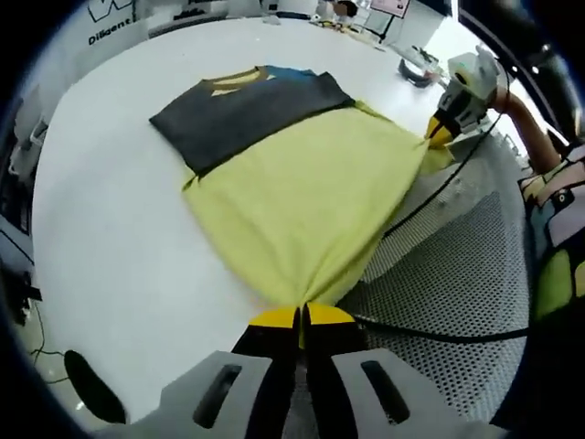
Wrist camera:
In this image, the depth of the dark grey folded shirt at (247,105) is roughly 235 millimetres.
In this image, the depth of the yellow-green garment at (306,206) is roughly 177 millimetres.
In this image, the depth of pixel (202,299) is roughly 141 millimetres.
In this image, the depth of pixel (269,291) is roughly 134 millimetres.
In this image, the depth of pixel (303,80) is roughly 290 millimetres.
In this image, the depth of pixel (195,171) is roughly 183 millimetres.
